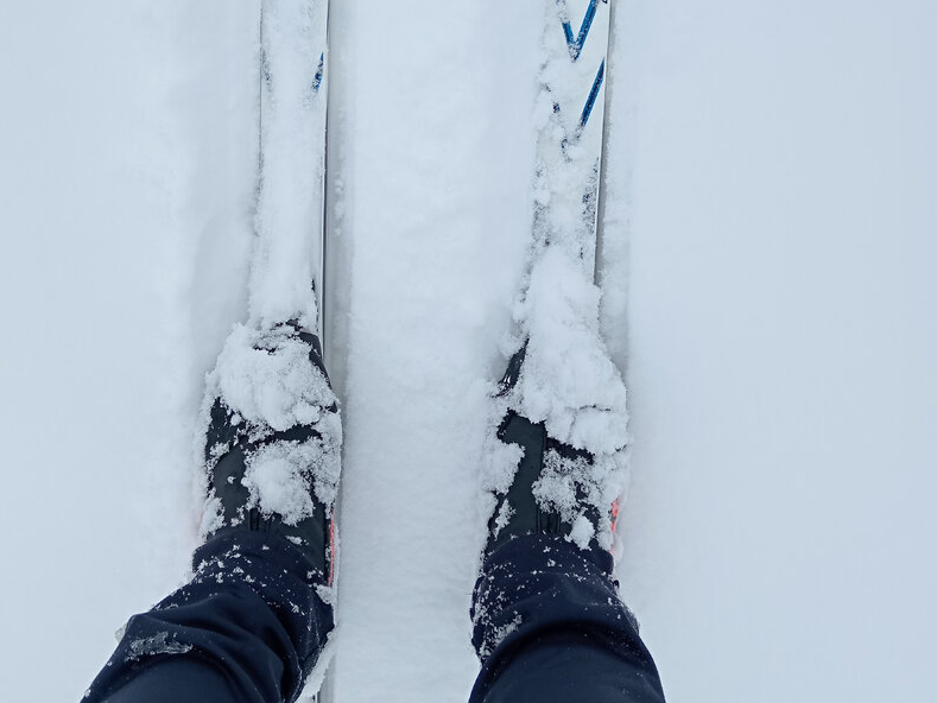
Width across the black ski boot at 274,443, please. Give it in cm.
9.6
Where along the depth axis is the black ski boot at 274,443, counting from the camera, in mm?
814
